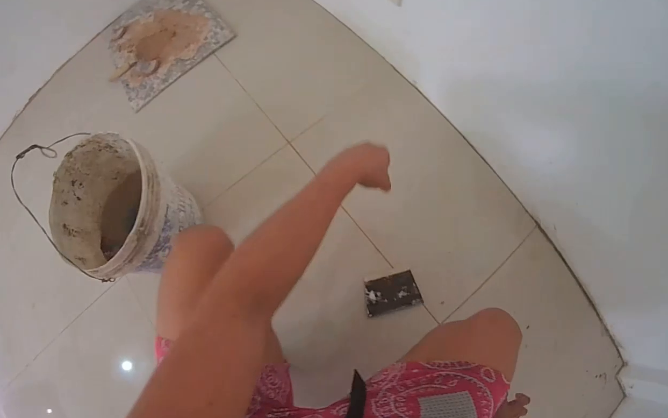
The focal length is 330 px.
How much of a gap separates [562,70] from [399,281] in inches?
33.72

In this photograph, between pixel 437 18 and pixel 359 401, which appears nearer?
pixel 359 401

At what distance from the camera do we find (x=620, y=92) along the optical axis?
2.456 ft

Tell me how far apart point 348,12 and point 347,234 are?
676mm

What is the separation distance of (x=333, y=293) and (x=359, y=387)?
33.6 cm

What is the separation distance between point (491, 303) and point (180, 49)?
48.49 inches

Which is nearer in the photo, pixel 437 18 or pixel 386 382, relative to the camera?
pixel 386 382

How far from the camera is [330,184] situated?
1.336 feet

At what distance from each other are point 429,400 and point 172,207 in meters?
0.590

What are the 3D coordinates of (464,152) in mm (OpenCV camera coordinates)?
(352, -147, 835)

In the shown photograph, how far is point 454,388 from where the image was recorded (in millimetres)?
372

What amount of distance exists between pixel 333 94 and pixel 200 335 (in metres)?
0.762

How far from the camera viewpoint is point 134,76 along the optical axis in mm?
951

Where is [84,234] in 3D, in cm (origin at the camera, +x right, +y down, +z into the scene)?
(-58.6, 6.9, 61.9)

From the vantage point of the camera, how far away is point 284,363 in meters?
0.464

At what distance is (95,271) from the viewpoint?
49.8cm

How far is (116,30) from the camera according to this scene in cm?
102.2

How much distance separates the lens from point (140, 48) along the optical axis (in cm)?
97.4

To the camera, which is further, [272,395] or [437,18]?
[437,18]

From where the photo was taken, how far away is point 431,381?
1.290ft

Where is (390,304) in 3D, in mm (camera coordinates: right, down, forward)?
(134, 225, 749)
